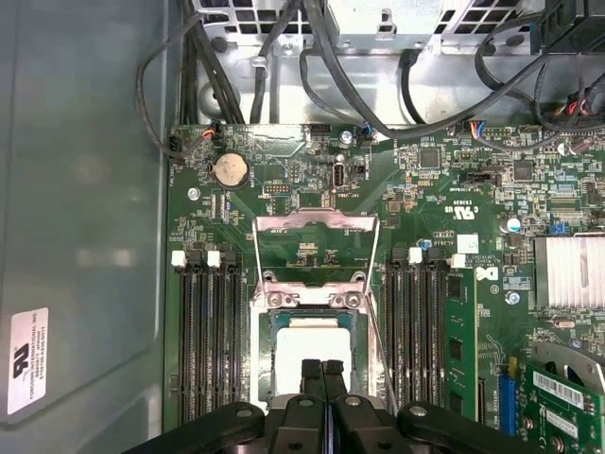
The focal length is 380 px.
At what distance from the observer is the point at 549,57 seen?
212 mm

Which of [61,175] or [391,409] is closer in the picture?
[61,175]

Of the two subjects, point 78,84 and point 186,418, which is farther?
point 186,418

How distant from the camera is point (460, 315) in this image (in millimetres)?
204

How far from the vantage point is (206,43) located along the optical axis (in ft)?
0.796

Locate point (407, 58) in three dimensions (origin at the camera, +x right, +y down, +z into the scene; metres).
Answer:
(0.070, -0.112, 0.241)

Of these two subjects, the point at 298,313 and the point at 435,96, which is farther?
the point at 435,96

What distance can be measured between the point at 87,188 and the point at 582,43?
0.778 feet

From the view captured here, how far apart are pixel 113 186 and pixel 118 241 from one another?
0.026 metres

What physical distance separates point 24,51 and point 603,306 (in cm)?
29.8

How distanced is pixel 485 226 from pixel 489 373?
3.47 inches

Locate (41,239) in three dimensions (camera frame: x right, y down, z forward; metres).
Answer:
(-0.086, 0.003, 0.124)

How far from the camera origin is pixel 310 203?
0.758 ft

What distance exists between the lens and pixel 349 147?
23.3 cm

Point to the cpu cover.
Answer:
(317, 218)

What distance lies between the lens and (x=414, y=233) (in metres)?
0.229

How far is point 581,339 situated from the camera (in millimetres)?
224

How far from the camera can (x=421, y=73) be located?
249 mm
